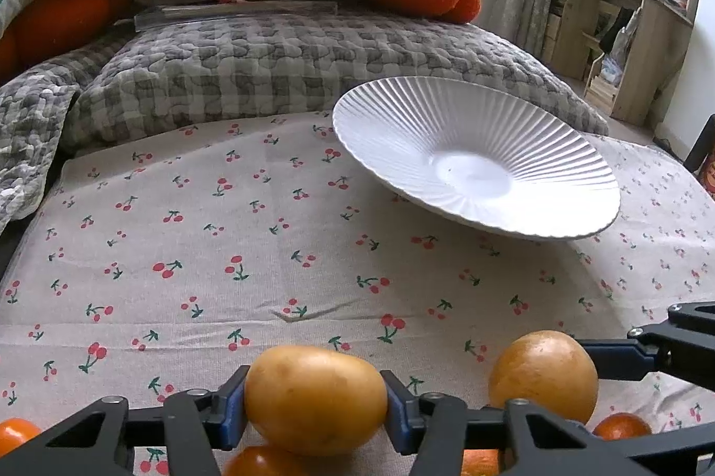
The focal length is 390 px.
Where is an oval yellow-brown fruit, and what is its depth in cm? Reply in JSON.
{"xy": [310, 399], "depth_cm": 11.4}
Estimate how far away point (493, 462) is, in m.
0.12
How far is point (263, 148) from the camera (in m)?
0.28
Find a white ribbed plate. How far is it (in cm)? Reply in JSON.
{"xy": [473, 154], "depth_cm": 28.4}
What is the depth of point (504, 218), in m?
0.22
